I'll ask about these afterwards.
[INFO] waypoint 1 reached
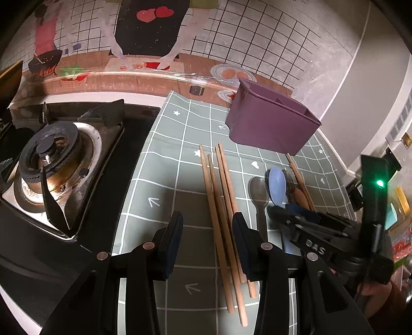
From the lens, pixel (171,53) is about 28 centimetres away.
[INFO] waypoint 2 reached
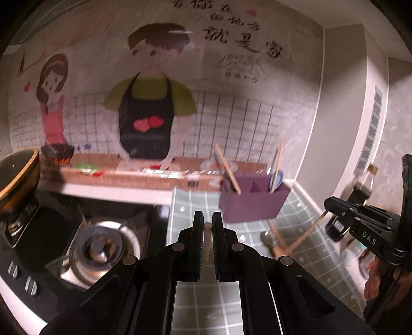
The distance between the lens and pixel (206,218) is 42 centimetres.
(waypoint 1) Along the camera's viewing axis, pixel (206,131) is 30 centimetres out.
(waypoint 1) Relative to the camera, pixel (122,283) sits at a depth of 11 centimetres.
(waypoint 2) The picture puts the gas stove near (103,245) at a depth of 25 centimetres.
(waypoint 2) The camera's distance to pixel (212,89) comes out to 38 centimetres.
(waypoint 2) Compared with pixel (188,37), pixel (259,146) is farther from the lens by 18 centimetres.
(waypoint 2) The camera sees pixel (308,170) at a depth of 49 centimetres.
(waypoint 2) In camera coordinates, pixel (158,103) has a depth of 38 centimetres.
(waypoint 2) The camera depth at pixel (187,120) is 42 centimetres.
